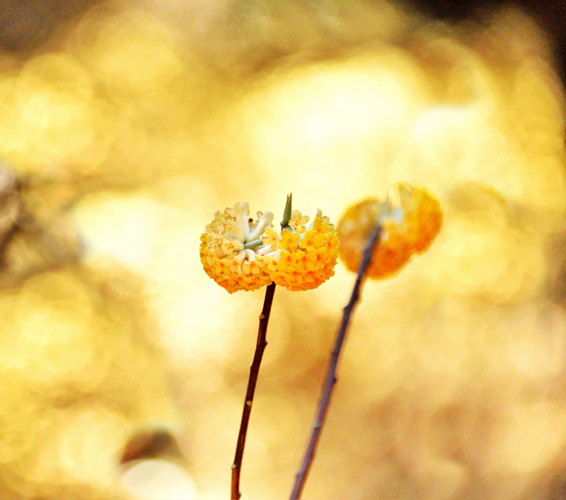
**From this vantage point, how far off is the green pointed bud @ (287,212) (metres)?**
0.304 metres

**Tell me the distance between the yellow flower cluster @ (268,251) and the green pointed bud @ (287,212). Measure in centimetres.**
1.9 centimetres

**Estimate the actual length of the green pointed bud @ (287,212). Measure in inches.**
0.7 inches

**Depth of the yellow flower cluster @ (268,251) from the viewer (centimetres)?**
31.0 centimetres

